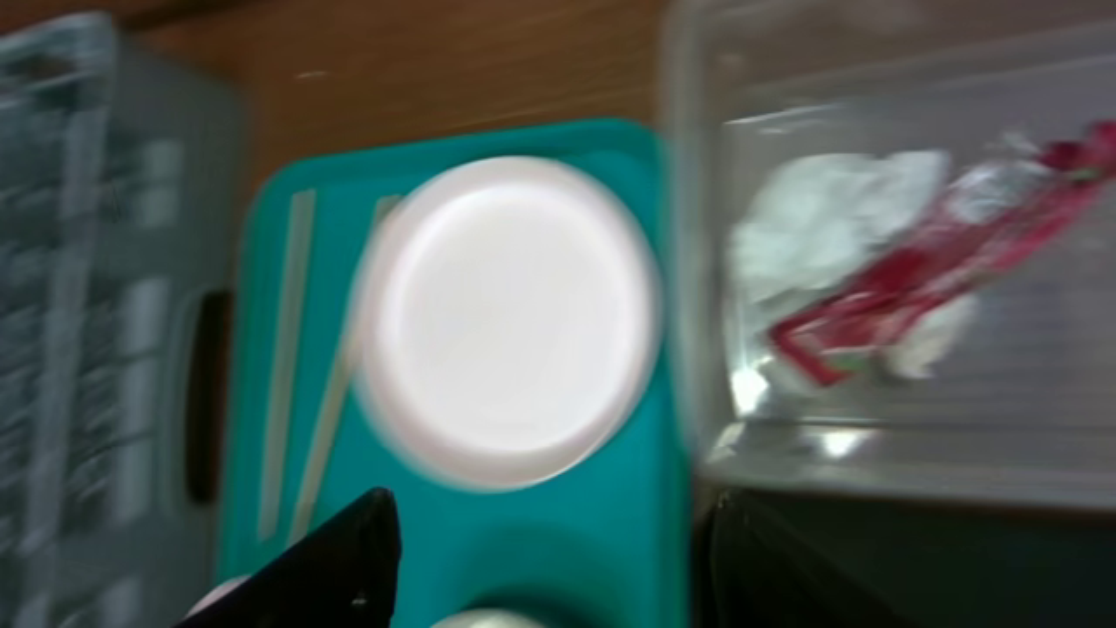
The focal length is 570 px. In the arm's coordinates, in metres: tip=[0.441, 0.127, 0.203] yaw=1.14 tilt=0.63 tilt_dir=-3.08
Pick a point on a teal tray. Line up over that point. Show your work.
Teal tray: at (571, 541)
Going straight down, the gripper lands at: (685, 424)
Gap right in the image ≈ -0.063 m
Gap up in the image ≈ -0.066 m
Image right, in the arm's axes = (cos(yaw), sin(yaw)) = (cos(1.14), sin(1.14)) = (0.418, 0.909)
Image up, in the arm's axes = (-sin(yaw), cos(yaw)) = (-0.909, 0.418)
Move = gap right · image right + gap up · image up = -0.063 · (0.418, 0.909) + (-0.066) · (-0.909, 0.418) = (0.034, -0.085) m
New position = tip + move = (0.441, 0.127) + (0.034, -0.085) = (0.475, 0.042) m
Length of the move = √(0.034² + (-0.085)²) = 0.092 m
Lined up to begin with (within 0.02 m)? 0.092 ≥ 0.02, so no
